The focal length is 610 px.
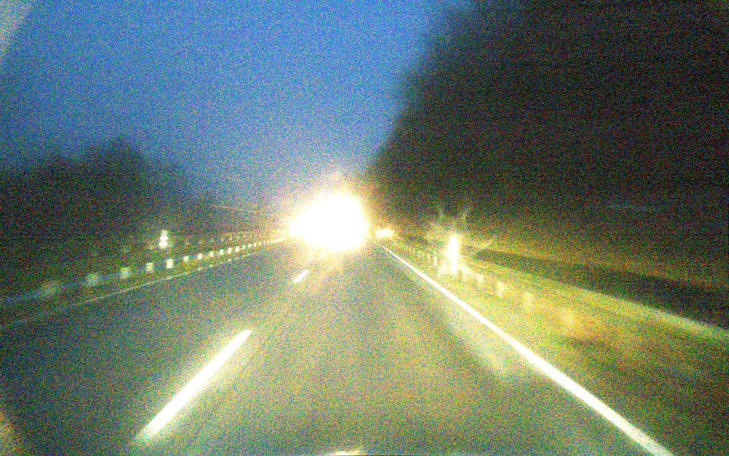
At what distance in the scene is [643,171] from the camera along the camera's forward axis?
565 inches

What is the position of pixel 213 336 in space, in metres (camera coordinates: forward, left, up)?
(7.56, 1.93, -1.31)

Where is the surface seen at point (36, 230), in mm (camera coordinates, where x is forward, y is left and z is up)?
(42590, 23227, -382)

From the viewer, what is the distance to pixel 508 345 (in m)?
7.76

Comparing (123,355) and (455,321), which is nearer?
(123,355)

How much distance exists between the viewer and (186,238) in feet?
60.8

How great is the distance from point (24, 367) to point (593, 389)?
5.56 m

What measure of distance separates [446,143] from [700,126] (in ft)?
90.1

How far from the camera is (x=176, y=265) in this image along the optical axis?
67.3 feet

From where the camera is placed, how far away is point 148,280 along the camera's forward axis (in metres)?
15.4

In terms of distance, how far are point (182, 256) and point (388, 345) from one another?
12.6 meters

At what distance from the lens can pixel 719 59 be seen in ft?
45.5

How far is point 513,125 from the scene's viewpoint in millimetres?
24432

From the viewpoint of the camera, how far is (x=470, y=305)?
460 inches

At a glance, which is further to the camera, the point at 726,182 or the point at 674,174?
the point at 674,174

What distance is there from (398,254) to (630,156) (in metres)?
16.5

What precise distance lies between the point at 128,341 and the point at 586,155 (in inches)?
552

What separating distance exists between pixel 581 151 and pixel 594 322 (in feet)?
30.4

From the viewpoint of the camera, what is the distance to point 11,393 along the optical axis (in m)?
5.49

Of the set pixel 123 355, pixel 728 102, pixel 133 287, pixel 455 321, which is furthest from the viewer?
pixel 133 287

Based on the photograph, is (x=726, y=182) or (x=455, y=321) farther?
(x=726, y=182)

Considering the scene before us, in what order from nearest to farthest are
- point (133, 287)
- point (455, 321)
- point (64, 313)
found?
point (455, 321) < point (64, 313) < point (133, 287)

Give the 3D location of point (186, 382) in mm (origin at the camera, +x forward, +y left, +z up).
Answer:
(5843, 1754, -1437)
